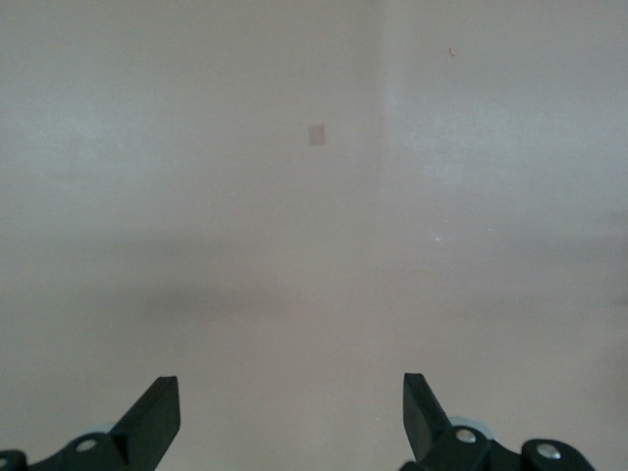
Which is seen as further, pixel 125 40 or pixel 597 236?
pixel 597 236

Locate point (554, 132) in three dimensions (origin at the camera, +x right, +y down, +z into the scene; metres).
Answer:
(0.359, -0.161, 0.569)

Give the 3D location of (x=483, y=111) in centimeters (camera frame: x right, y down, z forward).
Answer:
(24.8, -19.2, 56.4)

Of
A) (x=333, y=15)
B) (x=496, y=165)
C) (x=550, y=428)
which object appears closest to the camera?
(x=333, y=15)

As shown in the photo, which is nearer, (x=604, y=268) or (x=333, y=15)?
(x=333, y=15)

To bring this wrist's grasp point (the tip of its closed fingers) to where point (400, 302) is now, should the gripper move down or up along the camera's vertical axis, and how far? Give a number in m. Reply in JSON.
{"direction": "down", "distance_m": 0.038}

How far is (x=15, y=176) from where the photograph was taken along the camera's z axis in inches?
22.34

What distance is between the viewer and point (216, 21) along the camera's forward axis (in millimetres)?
538

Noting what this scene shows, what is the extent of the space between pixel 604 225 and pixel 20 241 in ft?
2.98

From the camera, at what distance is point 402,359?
62.0cm

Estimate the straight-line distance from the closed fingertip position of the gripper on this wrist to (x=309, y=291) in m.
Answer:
0.44

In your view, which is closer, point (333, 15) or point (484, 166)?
point (333, 15)

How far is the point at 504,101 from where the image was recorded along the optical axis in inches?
22.12

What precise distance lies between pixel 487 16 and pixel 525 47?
0.238 feet

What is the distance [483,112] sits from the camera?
0.56 m

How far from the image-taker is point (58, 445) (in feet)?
2.08

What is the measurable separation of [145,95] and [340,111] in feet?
0.94

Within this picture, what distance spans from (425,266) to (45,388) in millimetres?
648

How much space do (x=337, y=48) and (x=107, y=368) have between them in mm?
615

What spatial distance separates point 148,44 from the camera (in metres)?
0.54

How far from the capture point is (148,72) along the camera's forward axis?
548 mm

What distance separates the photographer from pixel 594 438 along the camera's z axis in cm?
64.4

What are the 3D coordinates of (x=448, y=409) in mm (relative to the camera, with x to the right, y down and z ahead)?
(221, 285, 633)

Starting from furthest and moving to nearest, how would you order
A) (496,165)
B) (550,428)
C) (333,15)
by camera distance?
(550,428) → (496,165) → (333,15)

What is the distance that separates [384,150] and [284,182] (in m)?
0.16

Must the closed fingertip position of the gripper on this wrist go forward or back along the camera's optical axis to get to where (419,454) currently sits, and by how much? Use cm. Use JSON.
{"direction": "back", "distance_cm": 7.5}

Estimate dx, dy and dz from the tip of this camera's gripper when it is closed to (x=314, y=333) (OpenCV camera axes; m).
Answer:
(0.006, 0.088, 0.448)
